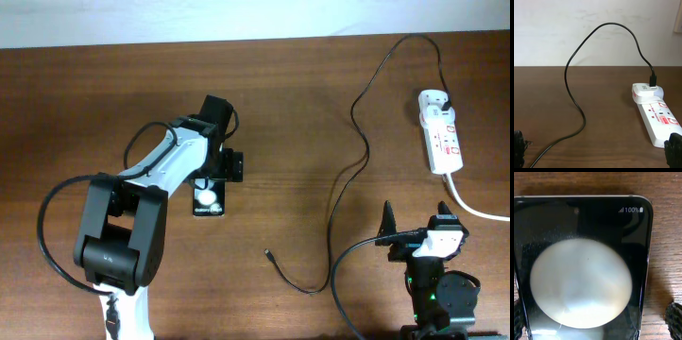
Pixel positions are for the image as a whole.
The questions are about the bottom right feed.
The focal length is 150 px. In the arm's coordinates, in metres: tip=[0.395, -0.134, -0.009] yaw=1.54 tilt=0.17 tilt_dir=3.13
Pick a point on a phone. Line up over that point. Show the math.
Phone: at (578, 265)
Where the gripper would land: (598, 310)
Gap right in the picture ≈ -0.010 m
Gap up in the picture ≈ 0.033 m
Picture right, in the arm's axes = (cos(yaw), sin(yaw)) = (cos(1.54), sin(1.54)) = (0.031, 1.000)
Picture up, in the arm's axes = (-sin(yaw), cos(yaw)) = (-1.000, 0.031)
Move = gap right × picture right + gap up × picture up = -0.010 × (0.031, 1.000) + 0.033 × (-1.000, 0.031) = (-0.033, -0.009) m
Target = tip + move = (0.395, -0.134) + (-0.033, -0.009) = (0.362, -0.143) m
Length of the move = √((-0.033)² + (-0.009)²) = 0.034 m
Lined up already (within 0.02 m)? 0.034 ≥ 0.02, so no
